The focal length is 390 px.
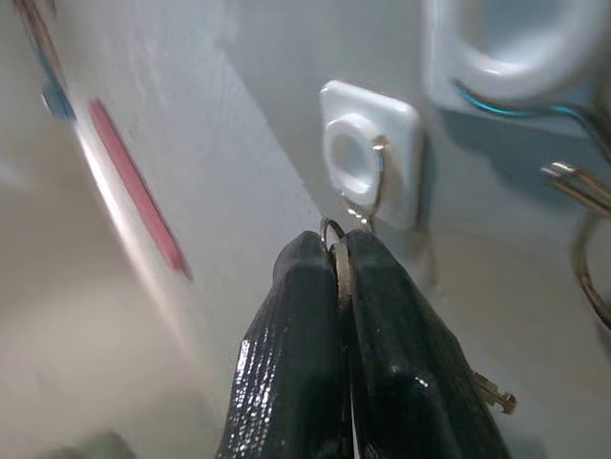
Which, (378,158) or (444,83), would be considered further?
(378,158)

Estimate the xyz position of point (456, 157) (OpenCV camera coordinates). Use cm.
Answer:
(3.6, -1.7, 9.3)

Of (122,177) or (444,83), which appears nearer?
(444,83)

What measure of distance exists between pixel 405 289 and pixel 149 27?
10.58 inches

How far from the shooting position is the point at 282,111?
0.512ft

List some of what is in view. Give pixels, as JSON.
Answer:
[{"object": "key ring", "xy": [330, 230]}]

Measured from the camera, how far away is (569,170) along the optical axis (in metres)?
0.068

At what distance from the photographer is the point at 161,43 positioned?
250 mm

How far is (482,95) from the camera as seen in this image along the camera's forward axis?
7.2 centimetres

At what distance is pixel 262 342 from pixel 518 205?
6.1cm

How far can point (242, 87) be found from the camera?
178 millimetres

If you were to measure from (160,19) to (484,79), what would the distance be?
0.227 m

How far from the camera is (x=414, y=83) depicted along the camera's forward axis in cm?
9.3

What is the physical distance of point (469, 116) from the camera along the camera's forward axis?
0.085m

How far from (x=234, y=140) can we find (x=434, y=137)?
0.457 feet

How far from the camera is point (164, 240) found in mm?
546

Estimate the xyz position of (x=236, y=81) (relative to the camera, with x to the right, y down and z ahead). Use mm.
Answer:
(-33, -69, 182)
